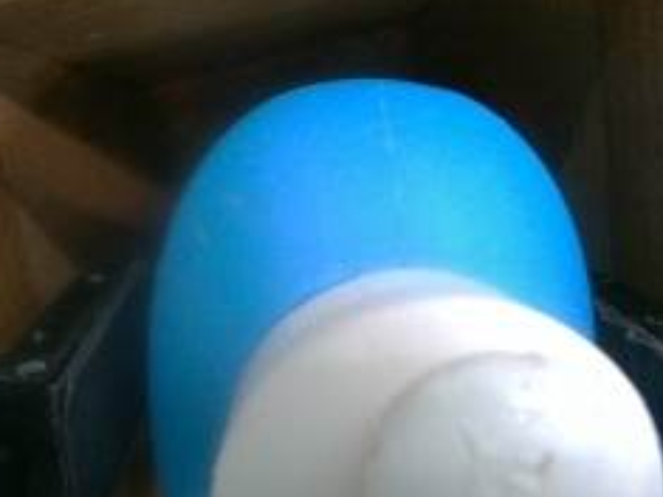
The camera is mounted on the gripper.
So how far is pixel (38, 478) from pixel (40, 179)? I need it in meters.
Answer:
0.061 m
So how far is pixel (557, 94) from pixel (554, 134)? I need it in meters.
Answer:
0.008 m
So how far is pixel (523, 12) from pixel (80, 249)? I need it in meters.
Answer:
0.094 m
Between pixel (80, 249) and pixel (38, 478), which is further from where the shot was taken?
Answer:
pixel (80, 249)
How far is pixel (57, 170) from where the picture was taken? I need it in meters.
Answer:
0.101 m
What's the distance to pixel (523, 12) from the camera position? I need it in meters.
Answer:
0.121 m
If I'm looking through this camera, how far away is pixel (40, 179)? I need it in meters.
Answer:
0.106 m
